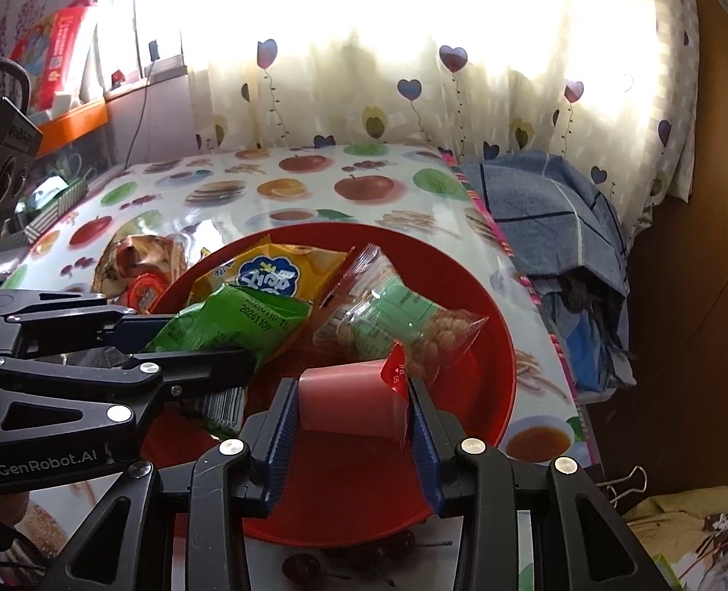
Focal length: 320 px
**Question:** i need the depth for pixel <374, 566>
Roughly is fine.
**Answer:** roughly 0.12m

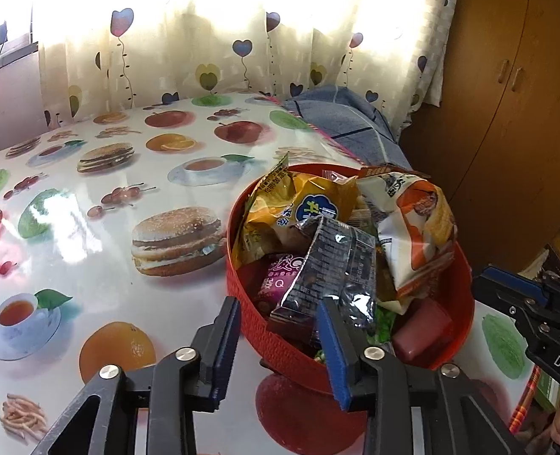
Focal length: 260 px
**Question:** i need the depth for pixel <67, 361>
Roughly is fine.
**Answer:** roughly 0.12m

